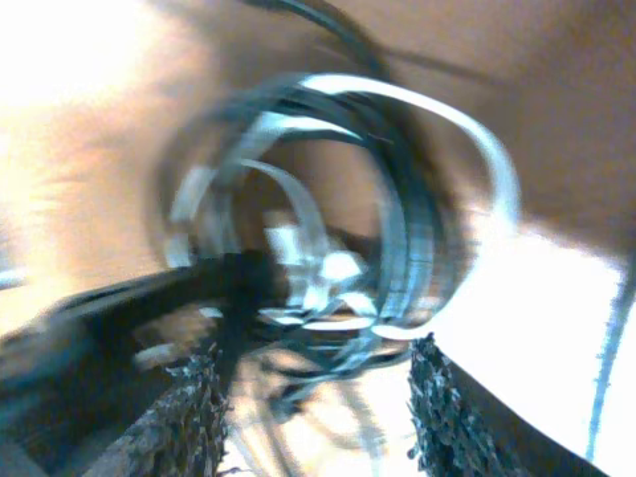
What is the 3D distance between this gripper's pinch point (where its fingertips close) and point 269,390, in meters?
0.15

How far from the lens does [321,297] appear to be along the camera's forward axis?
188mm

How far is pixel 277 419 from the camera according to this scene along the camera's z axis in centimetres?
23.3

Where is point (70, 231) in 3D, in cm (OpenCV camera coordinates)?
(-24.5, -0.7, 41.5)

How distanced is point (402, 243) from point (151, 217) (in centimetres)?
19.9

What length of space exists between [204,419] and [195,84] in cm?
19.4

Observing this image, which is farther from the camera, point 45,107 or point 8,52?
point 8,52

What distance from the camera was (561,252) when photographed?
4.96 inches

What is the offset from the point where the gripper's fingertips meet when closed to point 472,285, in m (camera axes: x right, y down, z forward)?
(0.056, -0.019, 0.051)

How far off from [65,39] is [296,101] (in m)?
0.28

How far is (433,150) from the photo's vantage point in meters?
0.15

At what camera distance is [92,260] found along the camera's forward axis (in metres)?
0.39

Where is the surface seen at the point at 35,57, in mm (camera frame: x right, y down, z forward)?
(-276, -177, 404)

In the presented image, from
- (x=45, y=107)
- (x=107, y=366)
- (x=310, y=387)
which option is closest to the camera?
(x=107, y=366)

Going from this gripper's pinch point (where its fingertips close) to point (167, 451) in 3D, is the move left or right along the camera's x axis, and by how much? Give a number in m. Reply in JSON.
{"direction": "left", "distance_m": 0.020}

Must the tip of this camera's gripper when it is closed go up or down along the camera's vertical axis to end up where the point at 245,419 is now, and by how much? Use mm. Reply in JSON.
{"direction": "down", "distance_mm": 73}

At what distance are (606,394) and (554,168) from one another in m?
0.07

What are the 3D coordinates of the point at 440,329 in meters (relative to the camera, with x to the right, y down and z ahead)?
(0.044, 0.033, 0.156)

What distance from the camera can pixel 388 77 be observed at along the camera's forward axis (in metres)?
0.15

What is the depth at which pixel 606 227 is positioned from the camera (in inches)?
4.63

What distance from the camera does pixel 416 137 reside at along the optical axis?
0.493 ft

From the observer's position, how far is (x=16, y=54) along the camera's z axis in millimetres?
441

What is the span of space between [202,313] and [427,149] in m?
0.10

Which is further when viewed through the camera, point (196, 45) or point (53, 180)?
point (53, 180)

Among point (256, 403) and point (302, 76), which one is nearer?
point (302, 76)

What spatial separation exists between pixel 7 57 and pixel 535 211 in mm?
568

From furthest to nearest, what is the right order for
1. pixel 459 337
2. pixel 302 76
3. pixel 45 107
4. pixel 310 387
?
pixel 45 107 > pixel 310 387 > pixel 302 76 > pixel 459 337
